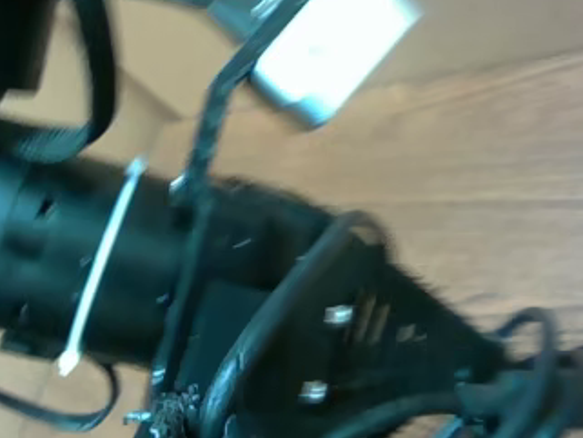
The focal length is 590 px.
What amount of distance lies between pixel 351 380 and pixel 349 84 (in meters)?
0.079

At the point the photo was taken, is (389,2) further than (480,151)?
No

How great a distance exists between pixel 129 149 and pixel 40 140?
0.870 meters

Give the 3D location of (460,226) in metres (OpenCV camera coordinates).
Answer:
(0.158, 0.006, 0.584)

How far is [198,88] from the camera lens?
903mm

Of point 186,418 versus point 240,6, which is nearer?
point 186,418

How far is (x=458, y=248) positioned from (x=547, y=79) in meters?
0.191

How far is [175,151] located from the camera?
0.980 metres

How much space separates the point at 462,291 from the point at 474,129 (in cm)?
17.7

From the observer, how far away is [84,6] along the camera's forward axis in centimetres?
14.1

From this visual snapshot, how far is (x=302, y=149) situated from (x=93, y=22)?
643mm

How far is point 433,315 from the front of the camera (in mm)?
171

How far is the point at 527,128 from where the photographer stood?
59.1 centimetres

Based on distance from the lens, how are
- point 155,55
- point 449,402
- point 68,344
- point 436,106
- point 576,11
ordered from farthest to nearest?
1. point 155,55
2. point 436,106
3. point 576,11
4. point 449,402
5. point 68,344

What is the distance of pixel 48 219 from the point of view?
0.145m

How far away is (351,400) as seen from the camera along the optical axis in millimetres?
163

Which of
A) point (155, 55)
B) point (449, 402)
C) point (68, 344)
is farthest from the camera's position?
point (155, 55)

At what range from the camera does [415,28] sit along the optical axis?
0.642m

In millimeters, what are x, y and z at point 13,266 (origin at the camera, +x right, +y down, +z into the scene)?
(-71, 12, 144)

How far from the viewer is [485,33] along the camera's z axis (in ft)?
2.032

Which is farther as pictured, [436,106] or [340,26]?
[436,106]

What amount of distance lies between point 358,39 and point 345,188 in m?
0.542

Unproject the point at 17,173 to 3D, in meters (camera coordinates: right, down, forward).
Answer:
(-0.072, -0.012, 0.147)
